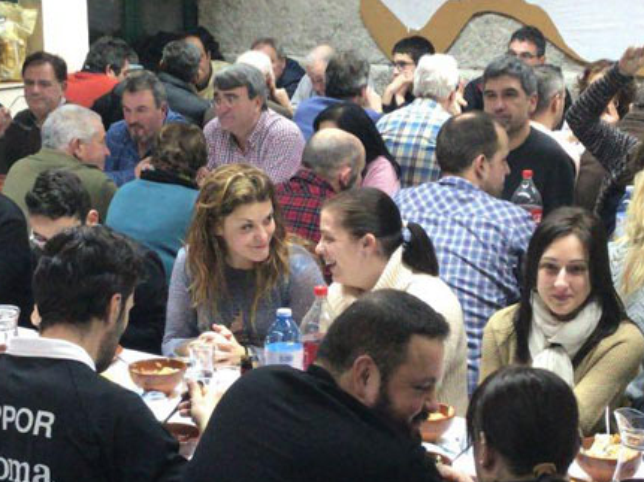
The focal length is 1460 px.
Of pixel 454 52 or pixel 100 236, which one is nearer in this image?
pixel 100 236

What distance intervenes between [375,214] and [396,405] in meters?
1.46

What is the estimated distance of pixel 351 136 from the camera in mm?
5850

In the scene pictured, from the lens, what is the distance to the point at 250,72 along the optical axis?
21.5 feet

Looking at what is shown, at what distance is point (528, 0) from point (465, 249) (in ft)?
15.6

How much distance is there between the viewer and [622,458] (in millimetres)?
3303

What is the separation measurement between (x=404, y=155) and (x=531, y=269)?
2709 mm

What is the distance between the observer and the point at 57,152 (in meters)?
5.89

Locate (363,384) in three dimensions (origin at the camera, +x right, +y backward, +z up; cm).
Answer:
(8, -273, -27)

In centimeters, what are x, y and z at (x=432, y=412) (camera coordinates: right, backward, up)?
(28, -372, -44)

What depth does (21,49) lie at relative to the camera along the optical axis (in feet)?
29.8

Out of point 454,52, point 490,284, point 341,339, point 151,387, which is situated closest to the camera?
point 341,339

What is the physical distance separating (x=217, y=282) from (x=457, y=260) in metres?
0.81

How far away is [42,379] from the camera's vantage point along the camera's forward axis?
2.92 meters

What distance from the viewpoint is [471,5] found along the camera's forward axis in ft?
31.0

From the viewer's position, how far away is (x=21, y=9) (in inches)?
357

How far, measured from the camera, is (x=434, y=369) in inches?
108

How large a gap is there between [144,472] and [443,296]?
1416 millimetres

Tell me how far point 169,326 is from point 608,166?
2.76 m

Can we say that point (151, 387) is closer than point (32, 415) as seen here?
No

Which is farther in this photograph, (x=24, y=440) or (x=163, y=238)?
(x=163, y=238)

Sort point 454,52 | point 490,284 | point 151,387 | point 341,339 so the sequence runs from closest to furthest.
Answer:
point 341,339, point 151,387, point 490,284, point 454,52

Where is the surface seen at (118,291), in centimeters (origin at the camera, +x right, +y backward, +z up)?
(-44, -314, -11)
